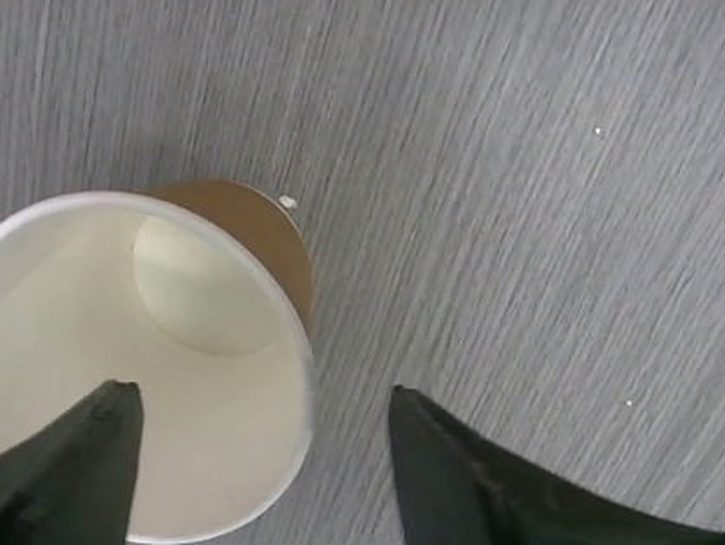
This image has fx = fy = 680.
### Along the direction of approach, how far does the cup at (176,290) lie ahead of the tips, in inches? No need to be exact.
3

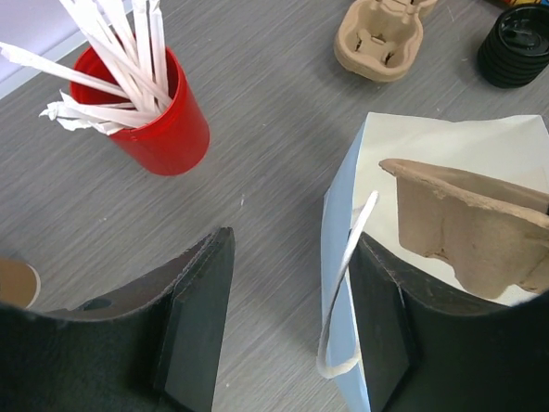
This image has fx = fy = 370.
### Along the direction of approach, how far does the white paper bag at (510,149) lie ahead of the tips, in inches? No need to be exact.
4

